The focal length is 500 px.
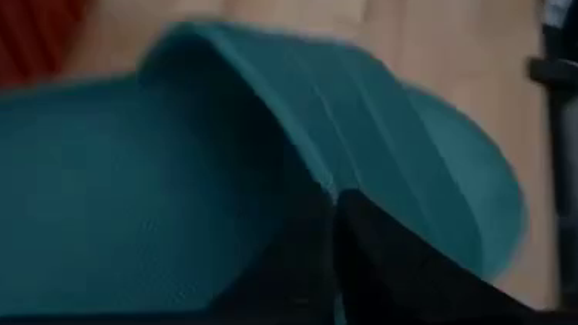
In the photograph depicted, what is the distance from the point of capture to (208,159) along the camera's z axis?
154 mm

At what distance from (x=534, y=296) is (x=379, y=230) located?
1.292ft

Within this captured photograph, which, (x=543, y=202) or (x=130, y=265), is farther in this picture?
(x=543, y=202)

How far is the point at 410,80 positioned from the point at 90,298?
0.413 meters

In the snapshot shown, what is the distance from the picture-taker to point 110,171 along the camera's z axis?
0.151 meters

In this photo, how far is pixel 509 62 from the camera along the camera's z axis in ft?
1.697

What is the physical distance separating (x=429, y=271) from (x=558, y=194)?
0.450 m

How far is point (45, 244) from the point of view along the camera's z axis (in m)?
0.143

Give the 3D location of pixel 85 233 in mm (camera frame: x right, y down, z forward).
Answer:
(-59, 20, 145)

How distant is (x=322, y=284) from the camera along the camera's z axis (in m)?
0.066

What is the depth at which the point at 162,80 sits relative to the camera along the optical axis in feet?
0.519

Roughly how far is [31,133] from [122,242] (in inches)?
1.72

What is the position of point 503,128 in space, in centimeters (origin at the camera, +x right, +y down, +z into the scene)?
(20.7, -3.3, 48.2)

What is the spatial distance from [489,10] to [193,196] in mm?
503

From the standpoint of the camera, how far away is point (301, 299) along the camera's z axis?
6.2cm

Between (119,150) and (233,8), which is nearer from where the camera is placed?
(119,150)

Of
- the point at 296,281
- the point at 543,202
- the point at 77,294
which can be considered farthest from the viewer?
the point at 543,202

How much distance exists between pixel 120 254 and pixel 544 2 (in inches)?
22.44

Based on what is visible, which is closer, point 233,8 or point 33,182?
point 33,182

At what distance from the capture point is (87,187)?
5.86 inches

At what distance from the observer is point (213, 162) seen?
0.505ft

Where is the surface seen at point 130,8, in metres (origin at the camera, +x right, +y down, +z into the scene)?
(-0.160, -0.155, 0.490)

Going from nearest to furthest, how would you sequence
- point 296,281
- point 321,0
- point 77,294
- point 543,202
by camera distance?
point 296,281
point 77,294
point 543,202
point 321,0
